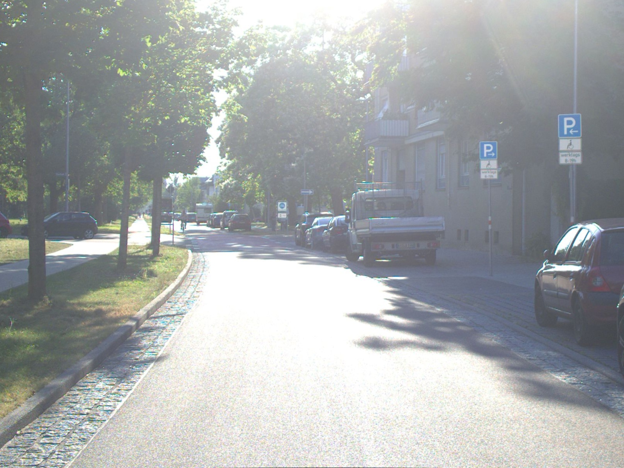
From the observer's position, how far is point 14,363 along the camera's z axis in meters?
13.5

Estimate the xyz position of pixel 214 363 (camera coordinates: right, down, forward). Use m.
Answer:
(-1.03, 1.37, 14.24)

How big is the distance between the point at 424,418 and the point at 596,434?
1.33 metres

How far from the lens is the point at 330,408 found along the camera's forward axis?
1095 centimetres

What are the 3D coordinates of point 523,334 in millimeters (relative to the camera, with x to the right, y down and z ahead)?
(2774, 1314, 17558)

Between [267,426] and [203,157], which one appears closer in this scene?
[267,426]

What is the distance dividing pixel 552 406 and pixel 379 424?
1.89 metres

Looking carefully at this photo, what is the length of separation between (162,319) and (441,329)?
3.98 m

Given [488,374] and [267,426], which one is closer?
[267,426]

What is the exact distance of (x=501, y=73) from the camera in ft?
122

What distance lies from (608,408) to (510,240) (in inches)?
1339

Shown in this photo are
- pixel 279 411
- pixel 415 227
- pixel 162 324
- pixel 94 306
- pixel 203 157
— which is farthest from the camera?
pixel 203 157

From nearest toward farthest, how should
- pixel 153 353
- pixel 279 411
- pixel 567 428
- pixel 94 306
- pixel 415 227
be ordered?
pixel 567 428 → pixel 279 411 → pixel 153 353 → pixel 94 306 → pixel 415 227

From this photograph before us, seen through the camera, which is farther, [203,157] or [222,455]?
[203,157]

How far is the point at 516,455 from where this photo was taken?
9.10 meters

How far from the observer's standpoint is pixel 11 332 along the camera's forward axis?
1654 centimetres

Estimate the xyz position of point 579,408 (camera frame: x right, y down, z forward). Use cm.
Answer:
(225, 146, 1121)

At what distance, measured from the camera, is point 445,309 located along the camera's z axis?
21.2 metres

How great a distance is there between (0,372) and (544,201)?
3232 cm

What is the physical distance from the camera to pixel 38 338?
1611 cm

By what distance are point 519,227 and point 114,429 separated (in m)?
34.6

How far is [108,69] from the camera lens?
17.0 meters

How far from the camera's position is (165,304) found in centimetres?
2120
